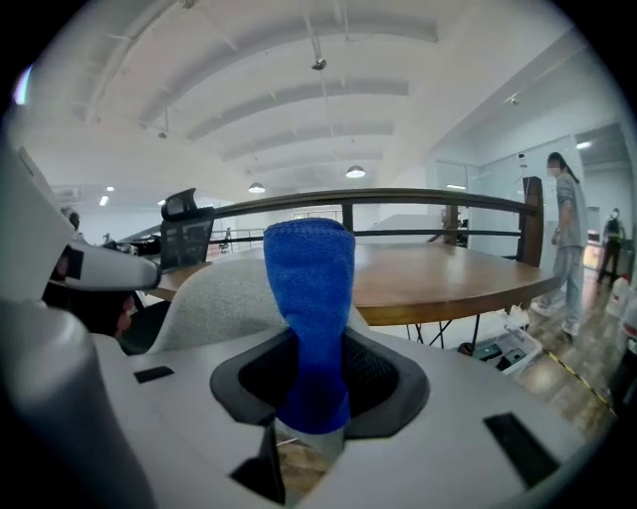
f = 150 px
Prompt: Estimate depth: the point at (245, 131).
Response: approx. 3105 mm

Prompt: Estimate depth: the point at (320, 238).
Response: approx. 92 mm

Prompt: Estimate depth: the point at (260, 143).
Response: approx. 3729 mm

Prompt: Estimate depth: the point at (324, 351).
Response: approx. 90 mm

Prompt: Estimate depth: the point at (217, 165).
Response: approx. 4085 mm

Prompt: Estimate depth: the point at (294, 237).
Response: approx. 91 mm

